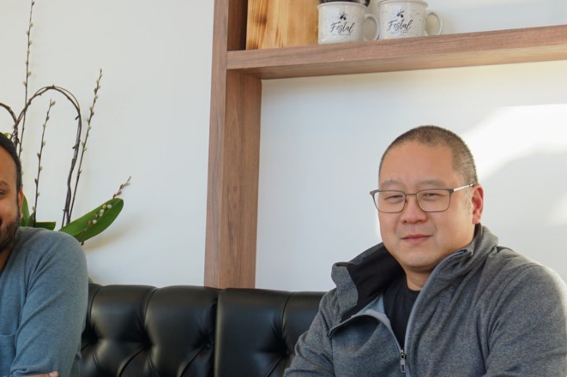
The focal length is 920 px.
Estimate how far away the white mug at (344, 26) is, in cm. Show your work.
Edge pixels: (317, 23), (377, 23)
Physical size ≈ 15.3 cm
Size in pixels = 377 - 317 = 60 px
Depth = focal length · physical size / size in pixels = 920 · 15.3 / 60 = 234.6 cm
